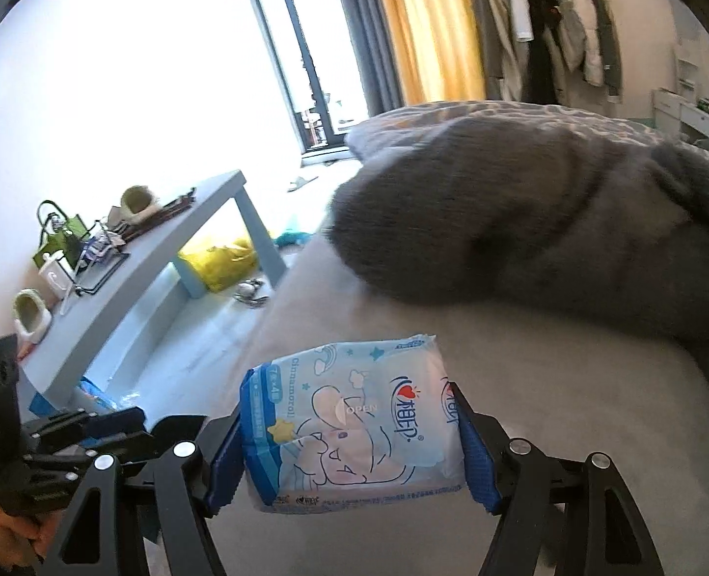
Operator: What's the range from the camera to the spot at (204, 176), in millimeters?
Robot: About 1246 mm from the camera.
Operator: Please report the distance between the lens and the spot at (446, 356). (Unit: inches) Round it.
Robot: The camera is 8 in from the spot at (446, 356).
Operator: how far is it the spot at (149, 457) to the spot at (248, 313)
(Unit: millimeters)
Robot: Roughly 881 mm.
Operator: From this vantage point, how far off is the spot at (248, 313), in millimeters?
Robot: 991 mm.
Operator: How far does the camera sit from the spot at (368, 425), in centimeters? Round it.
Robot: The camera is 8 cm from the spot at (368, 425).
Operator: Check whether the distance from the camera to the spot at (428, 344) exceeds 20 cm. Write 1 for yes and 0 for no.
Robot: 0
